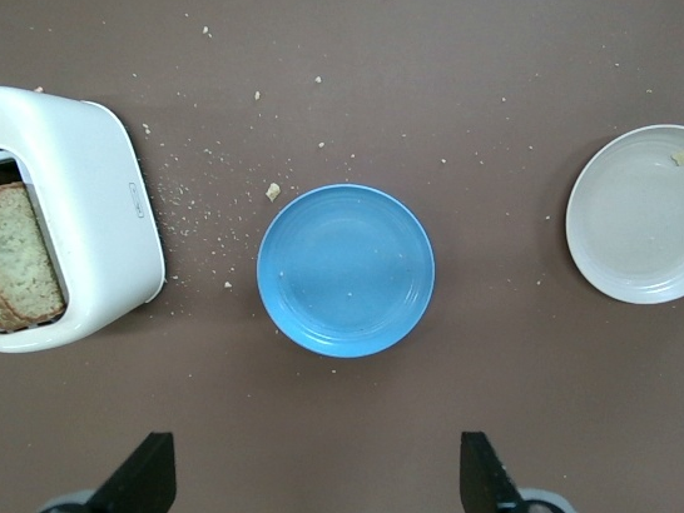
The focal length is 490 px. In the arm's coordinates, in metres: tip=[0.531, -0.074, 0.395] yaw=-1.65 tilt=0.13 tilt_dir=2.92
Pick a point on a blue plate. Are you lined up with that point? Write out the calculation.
Blue plate: at (343, 260)
Spot straight below the gripper: (347, 239)
Gap right in the picture ~ -0.005 m
Gap up in the picture ~ -0.024 m
Picture right, in the arm's axes = (cos(yaw), sin(yaw)) = (cos(-1.65), sin(-1.65)) = (-0.079, -0.997)
Picture up, in the arm's axes = (-sin(yaw), cos(yaw)) = (0.997, -0.079)
Move = gap right * picture right + gap up * picture up = -0.005 * (-0.079, -0.997) + (-0.024) * (0.997, -0.079) = (-0.024, 0.007) m
Target = tip + move = (0.531, -0.074) + (-0.024, 0.007) = (0.507, -0.067) m
Distance to move = sqrt((-0.024)**2 + 0.007**2) = 0.025 m
Lined up (within 0.02 m)? 0.025 >= 0.02, so no
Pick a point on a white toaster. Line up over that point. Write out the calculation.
White toaster: at (8, 134)
Spot straight below the gripper: (347, 239)
Gap right in the picture ~ -0.263 m
Gap up in the picture ~ 0.117 m
Picture right, in the arm's axes = (cos(yaw), sin(yaw)) = (cos(-1.65), sin(-1.65)) = (-0.079, -0.997)
Picture up, in the arm's axes = (-sin(yaw), cos(yaw)) = (0.997, -0.079)
Move = gap right * picture right + gap up * picture up = -0.263 * (-0.079, -0.997) + 0.117 * (0.997, -0.079) = (0.137, 0.253) m
Target = tip + move = (0.531, -0.074) + (0.137, 0.253) = (0.668, 0.179) m
Distance to move = sqrt(0.137**2 + 0.253**2) = 0.288 m
Already lined up (within 0.02 m)? 0.288 >= 0.02, so no
